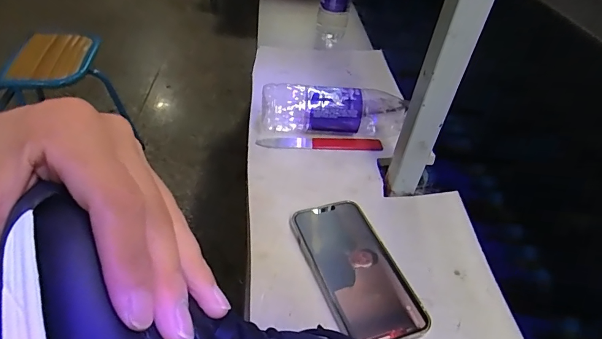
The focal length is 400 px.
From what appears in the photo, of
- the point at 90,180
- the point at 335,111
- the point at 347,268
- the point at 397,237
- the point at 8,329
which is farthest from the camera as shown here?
the point at 335,111

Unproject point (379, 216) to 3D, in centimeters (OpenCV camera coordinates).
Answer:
(9.0, 5.4, 46.2)

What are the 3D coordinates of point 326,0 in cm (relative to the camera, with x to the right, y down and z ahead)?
(5.1, -33.1, 80.2)

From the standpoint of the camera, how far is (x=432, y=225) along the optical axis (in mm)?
453

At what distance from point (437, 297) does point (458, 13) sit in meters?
0.26

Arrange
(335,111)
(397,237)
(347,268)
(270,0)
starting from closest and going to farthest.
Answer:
1. (347,268)
2. (397,237)
3. (335,111)
4. (270,0)

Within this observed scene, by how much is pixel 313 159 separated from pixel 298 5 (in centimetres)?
59.2

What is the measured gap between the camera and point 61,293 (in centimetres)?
14.2

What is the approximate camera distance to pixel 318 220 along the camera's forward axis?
0.43 m

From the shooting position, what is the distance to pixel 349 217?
443 mm

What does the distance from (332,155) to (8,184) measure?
0.41m

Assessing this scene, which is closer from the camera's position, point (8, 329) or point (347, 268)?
point (8, 329)

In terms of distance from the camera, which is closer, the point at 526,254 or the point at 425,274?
the point at 425,274

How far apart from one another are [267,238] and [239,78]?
1.85 m

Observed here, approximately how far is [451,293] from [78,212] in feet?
1.16

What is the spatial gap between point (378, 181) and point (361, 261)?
0.14 m

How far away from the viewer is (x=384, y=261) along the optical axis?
1.322 ft

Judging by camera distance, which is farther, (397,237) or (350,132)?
(350,132)

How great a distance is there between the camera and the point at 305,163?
1.704 ft

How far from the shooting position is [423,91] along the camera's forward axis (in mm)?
411

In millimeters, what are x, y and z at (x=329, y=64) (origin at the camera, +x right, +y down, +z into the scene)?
(51, -187, 727)

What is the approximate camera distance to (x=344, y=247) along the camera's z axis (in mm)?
412

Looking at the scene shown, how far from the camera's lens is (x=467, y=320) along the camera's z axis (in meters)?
0.38
